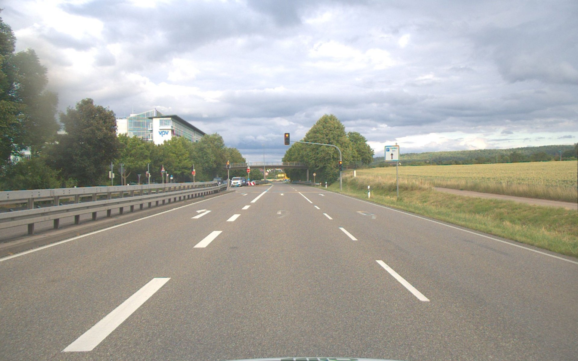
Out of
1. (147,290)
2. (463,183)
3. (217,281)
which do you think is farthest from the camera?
(463,183)

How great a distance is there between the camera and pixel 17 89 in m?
30.1

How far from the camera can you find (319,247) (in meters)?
10.7

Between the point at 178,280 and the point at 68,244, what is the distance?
5.11m

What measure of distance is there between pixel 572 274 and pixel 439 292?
9.07 feet

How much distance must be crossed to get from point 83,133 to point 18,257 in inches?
1663

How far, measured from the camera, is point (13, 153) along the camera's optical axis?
108 feet

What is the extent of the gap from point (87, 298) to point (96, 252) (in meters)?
3.84

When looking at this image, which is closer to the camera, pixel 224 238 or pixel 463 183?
pixel 224 238

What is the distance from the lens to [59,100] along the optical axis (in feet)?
104

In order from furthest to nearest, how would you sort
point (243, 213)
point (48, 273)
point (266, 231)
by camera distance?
1. point (243, 213)
2. point (266, 231)
3. point (48, 273)

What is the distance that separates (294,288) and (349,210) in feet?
54.1

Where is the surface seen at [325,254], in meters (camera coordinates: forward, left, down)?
(9.61, -0.64, 1.46)

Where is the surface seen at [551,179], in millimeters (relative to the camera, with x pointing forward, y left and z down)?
(30638, -16217, 90)

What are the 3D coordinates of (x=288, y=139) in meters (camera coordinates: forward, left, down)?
(57.08, 0.62, -4.24)

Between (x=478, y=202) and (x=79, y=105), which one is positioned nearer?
(x=478, y=202)

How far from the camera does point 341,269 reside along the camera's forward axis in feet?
26.4

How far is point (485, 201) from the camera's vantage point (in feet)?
81.7

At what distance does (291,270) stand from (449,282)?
245 cm

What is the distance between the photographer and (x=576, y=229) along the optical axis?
1567 centimetres

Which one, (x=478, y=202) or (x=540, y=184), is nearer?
(x=478, y=202)

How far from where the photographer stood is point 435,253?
9902 millimetres

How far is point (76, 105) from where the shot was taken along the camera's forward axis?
154ft
